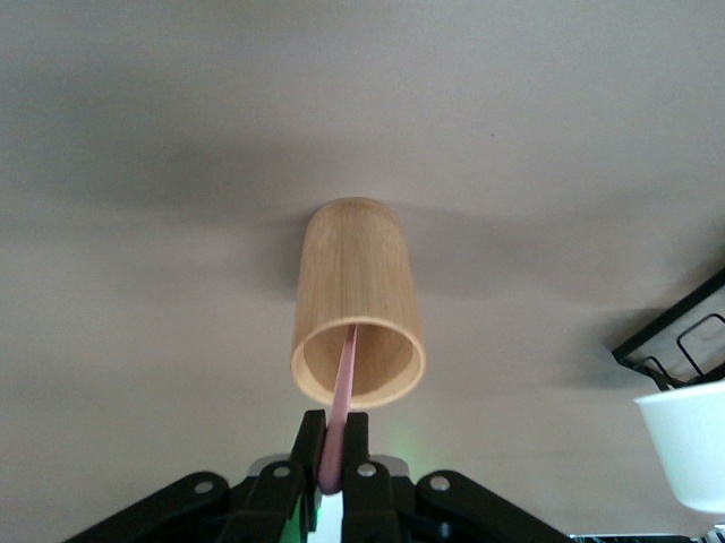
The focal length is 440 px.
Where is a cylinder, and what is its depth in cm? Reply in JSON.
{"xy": [356, 277], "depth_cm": 25.0}
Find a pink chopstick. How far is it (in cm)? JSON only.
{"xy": [331, 464], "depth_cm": 13.4}
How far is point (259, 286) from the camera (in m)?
0.377
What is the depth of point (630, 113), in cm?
28.8
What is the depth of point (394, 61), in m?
0.263
